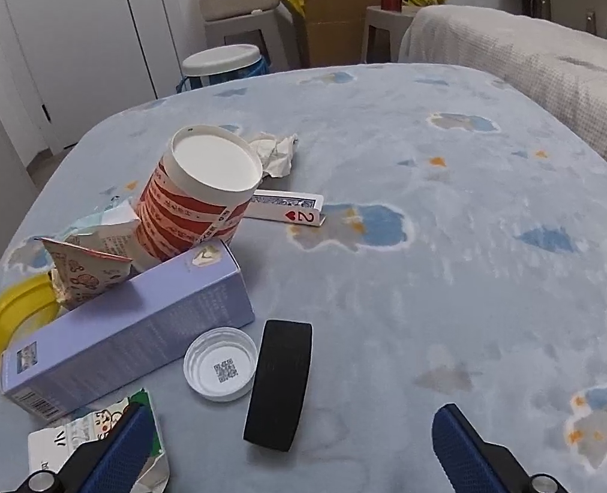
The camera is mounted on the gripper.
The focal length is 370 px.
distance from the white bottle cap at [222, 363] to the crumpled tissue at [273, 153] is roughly 16.5 centimetres
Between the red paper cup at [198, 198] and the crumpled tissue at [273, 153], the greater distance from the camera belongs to the crumpled tissue.
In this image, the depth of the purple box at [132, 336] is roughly 16.7 centimetres.
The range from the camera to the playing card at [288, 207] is 26.5 centimetres.
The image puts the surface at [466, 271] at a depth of 22.1 centimetres.
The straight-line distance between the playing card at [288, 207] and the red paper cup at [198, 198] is 9.9 centimetres.
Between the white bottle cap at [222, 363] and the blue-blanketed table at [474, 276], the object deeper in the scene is the blue-blanketed table.
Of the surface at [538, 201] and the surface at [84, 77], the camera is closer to the surface at [538, 201].
